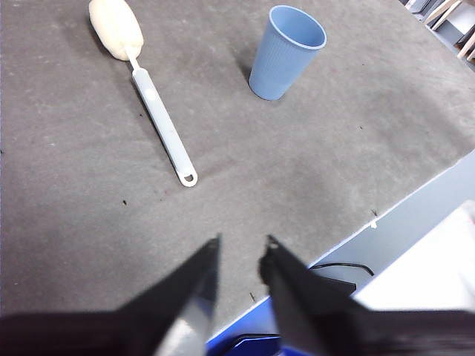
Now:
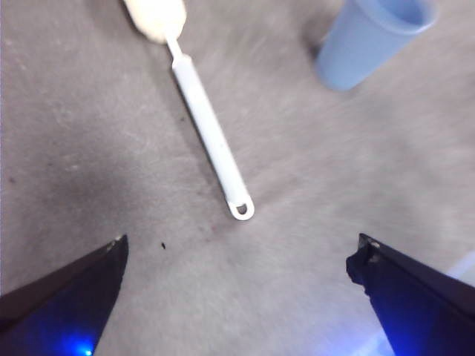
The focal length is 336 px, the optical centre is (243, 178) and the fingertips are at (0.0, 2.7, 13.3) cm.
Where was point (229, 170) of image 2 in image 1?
[178, 150]
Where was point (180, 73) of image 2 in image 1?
[138, 79]
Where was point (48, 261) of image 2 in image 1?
[31, 209]
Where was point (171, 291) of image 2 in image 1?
[130, 234]
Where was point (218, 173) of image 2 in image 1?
[169, 152]
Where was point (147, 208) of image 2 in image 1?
[111, 176]
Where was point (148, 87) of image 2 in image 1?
[112, 91]
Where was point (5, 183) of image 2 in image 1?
out of view
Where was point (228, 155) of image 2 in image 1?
[177, 139]
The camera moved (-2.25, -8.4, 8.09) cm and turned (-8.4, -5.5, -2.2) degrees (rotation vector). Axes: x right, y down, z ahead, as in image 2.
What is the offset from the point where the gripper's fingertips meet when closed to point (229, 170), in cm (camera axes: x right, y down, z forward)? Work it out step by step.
Same point in image 1: (178, 150)
Lens distortion: small
Corrected for the turn = (178, 150) rotated by (8.4, 5.5, 2.2) degrees = (212, 98)
Shift in y = 98 - 170 = -72 px
Pixels from centre = 98 - 178 = -80 px
Depth = (focal length * move down - pixels from centre * move ahead) / shift = (336 * (-8.4) - (-80) * 8.09) / (-72) = (-2822.4 - (-647.2)) / (-72) = -2175.2 / (-72) = 30.2 cm
Right of the camera = (x - centre x) * depth / focal length = (229 - 243) * 30.2 / 336 = -1.3 cm
Down from the camera = (y - centre y) * depth / focal length = (170 - 178) * 30.2 / 336 = -0.7 cm
From the fingertips = (right, down, depth) - fingertips = (-1.3, -0.7, 30.2) - (0.0, 2.7, 13.3) = (-1.3, -3.4, 16.9) cm
Between the fingers? no
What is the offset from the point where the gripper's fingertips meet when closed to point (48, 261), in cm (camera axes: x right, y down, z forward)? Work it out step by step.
Same point in image 1: (31, 209)
Lens distortion: small
Corrected for the turn = (31, 209) rotated by (8.4, 5.5, 2.2) degrees = (74, 152)
Shift in y = 152 - 261 = -109 px
Pixels from centre = 152 - 178 = -26 px
Depth = (focal length * move down - pixels from centre * move ahead) / shift = (336 * (-8.4) - (-26) * 8.09) / (-109) = (-2822.4 - (-210.34)) / (-109) = -2612.06 / (-109) = 24.0 cm
Right of the camera ≈ -13.8 cm
Down from the camera ≈ 5.9 cm
From the fingertips = (right, down, depth) - fingertips = (-13.8, 5.9, 24.0) - (0.0, 2.7, 13.3) = (-13.8, 3.2, 10.7) cm
Between the fingers? no
